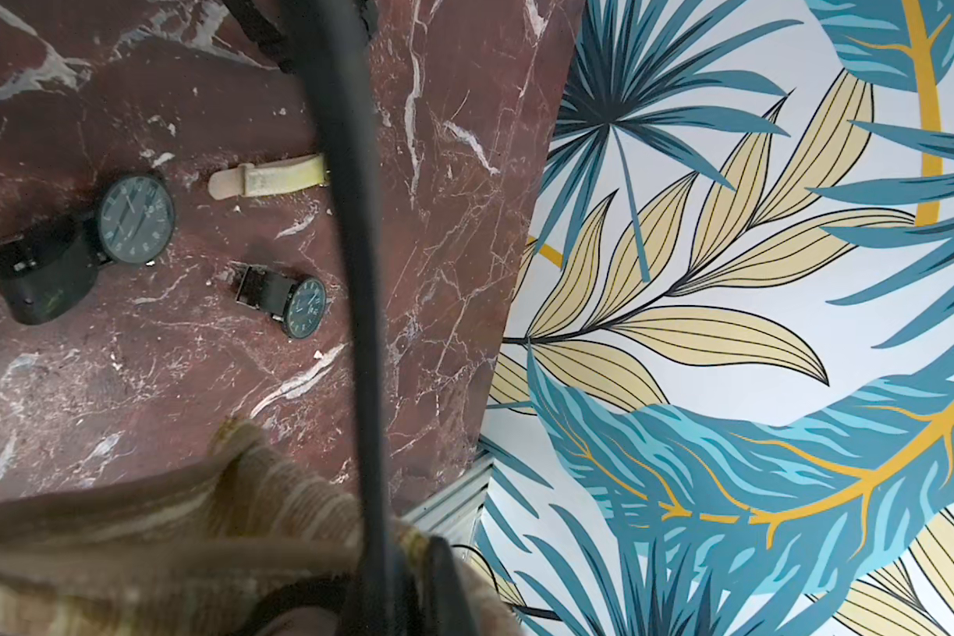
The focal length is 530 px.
Operator: To turn away from the watch dial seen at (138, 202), should the wrist camera pan left or right?
1) left
2) right
Robot: 2)
Operator: Sweeping your eyes across the image from left to right, which do you reach first, the watch dial or the black watch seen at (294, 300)?
1) the watch dial
2) the black watch
Robot: 1)
Operator: To centre the black watch, which direction would be counterproductive to pan, right or left?
1) right
2) left
Robot: 1)
